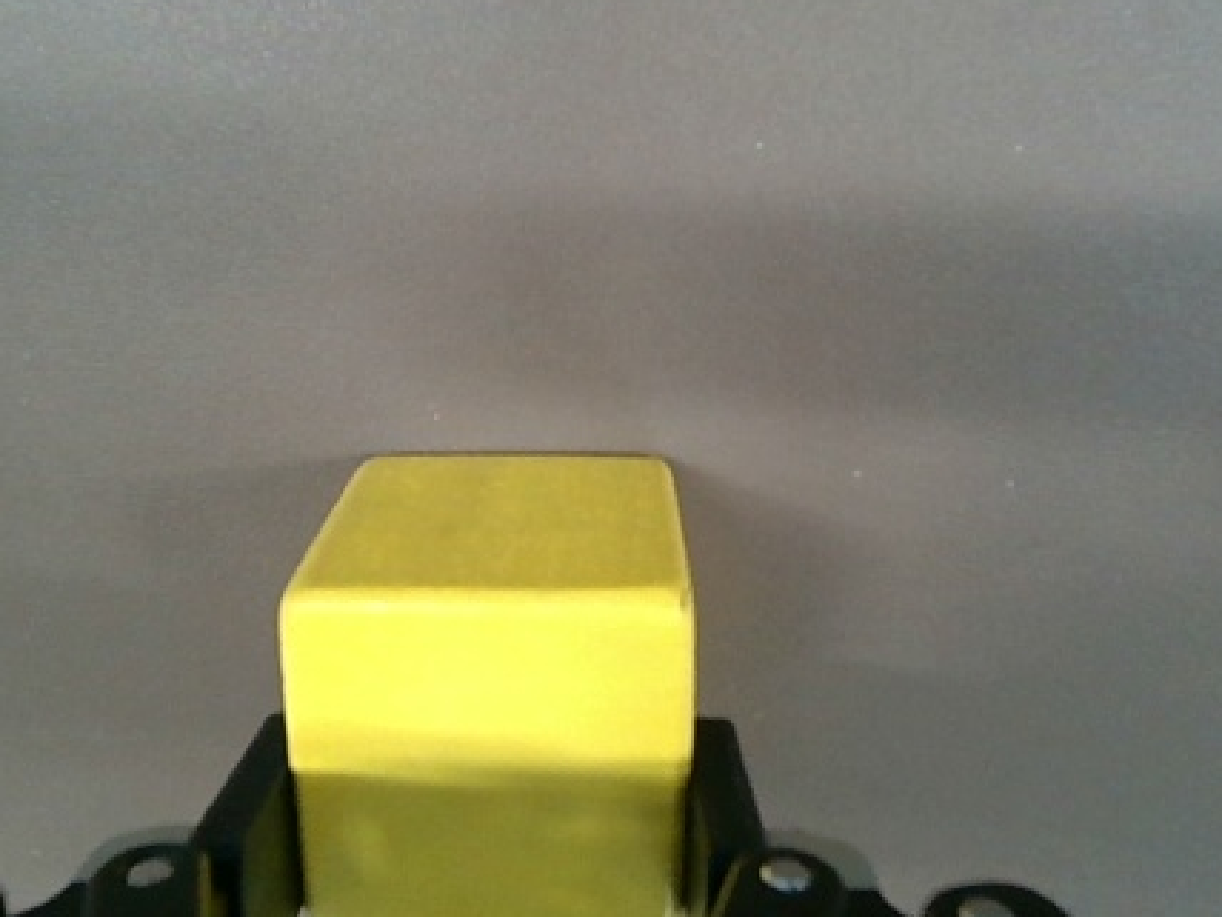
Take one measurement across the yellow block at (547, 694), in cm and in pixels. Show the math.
Physical size ~ 4.8 cm
Opposite edges: (284, 694), (692, 694)
Size in the image = 692 - 284 = 408 px
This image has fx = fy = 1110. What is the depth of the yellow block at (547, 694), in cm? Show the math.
Depth = focal length * physical size / size in the image = 1110 * 4.8 / 408 = 13.1 cm
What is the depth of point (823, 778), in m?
0.18
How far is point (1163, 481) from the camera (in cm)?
16.9
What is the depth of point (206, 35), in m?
0.16
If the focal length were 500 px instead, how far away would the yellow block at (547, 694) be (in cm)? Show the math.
Depth = focal length * physical size / size in the image = 500 * 4.8 / 408 = 5.9 cm
